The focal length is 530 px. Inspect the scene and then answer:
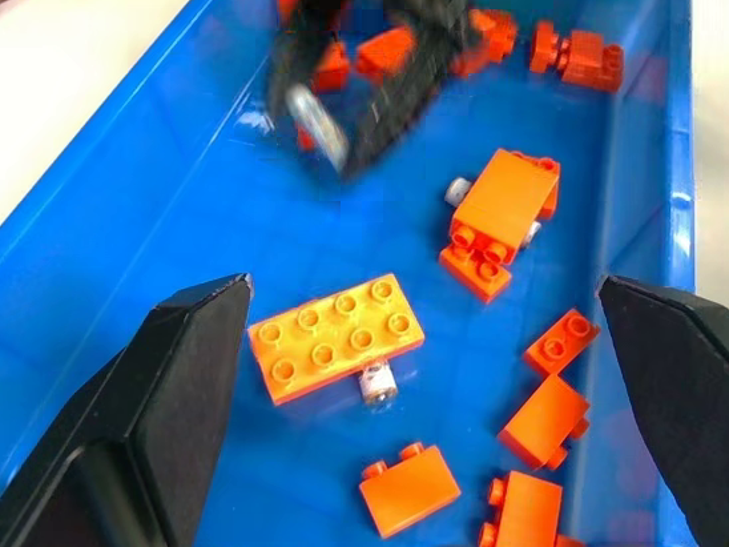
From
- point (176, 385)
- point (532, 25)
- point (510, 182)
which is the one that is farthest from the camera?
point (532, 25)

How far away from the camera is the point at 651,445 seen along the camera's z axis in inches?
3.25

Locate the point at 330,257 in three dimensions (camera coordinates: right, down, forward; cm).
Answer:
(-1.4, -0.7, 22.9)

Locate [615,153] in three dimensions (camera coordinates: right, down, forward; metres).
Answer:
(0.123, -0.059, 0.250)

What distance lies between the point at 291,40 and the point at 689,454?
0.715 ft

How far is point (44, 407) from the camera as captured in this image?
0.643 feet

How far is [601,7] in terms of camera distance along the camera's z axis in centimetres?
27.9

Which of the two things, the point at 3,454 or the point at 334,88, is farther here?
the point at 334,88

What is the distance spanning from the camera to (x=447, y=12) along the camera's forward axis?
7.68 inches

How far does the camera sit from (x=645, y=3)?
0.265 meters

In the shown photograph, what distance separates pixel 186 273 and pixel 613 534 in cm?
18.3

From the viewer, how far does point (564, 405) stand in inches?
7.26

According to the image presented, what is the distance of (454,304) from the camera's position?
21.7cm

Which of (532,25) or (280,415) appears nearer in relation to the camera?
(280,415)

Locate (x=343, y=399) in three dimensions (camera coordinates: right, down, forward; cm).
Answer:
(-0.7, 4.7, 19.8)

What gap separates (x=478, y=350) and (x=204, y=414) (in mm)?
146

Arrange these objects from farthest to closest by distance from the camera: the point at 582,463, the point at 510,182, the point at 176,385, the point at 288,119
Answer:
the point at 288,119 > the point at 510,182 > the point at 582,463 > the point at 176,385

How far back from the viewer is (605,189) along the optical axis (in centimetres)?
24.3

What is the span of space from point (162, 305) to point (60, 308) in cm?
14.1

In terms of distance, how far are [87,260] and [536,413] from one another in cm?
17.6

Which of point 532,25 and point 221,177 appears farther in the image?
point 532,25

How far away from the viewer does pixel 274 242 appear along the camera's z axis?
233 millimetres

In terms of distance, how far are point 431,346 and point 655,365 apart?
0.425 feet
